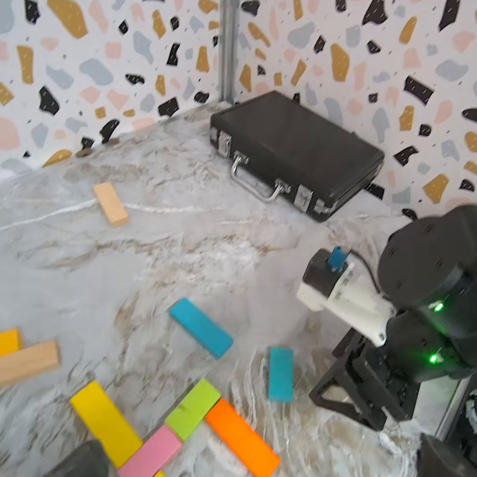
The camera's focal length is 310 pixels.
What's the approach distance from the fingertips to the plain wood block at pixel column 34, row 361? Reply in plain English. Along the gripper's pointing direction, the plain wood block at pixel column 34, row 361 lies ahead of the fingertips by 8.5 inches.
sideways offset the green block at pixel column 205, row 396 vs gripper
Reply in plain English. Measured sideways from the fingers, the position of the green block at pixel column 205, row 396 is 2.5 inches left.
If the hand keeps moving straight where it points, how far until the fingertips are level with the green block at pixel column 205, row 396? Reply in plain English. Counting only the direction the gripper points, the green block at pixel column 205, row 396 is ahead of the jaw tips by 7.9 inches.
Which way is the plain wood block at pixel column 34, row 361 from the fingertips, left or right, and how far? Reply in plain English. The left/right gap between the gripper fingers and the plain wood block at pixel column 34, row 361 measures 10.1 inches left.
